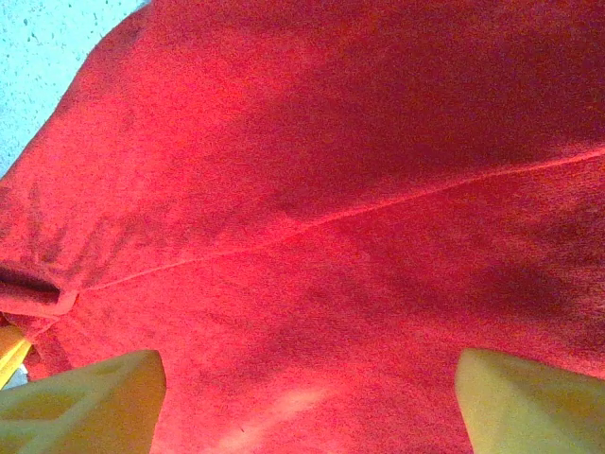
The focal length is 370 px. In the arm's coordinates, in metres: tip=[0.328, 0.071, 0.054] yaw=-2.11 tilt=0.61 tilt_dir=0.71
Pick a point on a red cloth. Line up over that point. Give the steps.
Red cloth: at (307, 199)
Going straight down, the gripper lands at: (377, 302)
Error right in the picture ≈ -0.025 m
Error up in the picture ≈ 0.034 m
Picture right, in the arm's axes = (cos(yaw), sin(yaw)) = (cos(-2.11), sin(-2.11)) = (-0.513, -0.858)
Picture up, in the arm's axes = (-sin(yaw), cos(yaw)) = (0.858, -0.513)
Move = error right · picture right + error up · picture up = -0.025 · (-0.513, -0.858) + 0.034 · (0.858, -0.513) = (0.042, 0.004) m
Goal = tip + move = (0.328, 0.071) + (0.042, 0.004) = (0.370, 0.075) m
Distance to move = √(0.042² + 0.004²) = 0.042 m
Lined up already (within 0.02 m)? 0.042 ≥ 0.02, so no
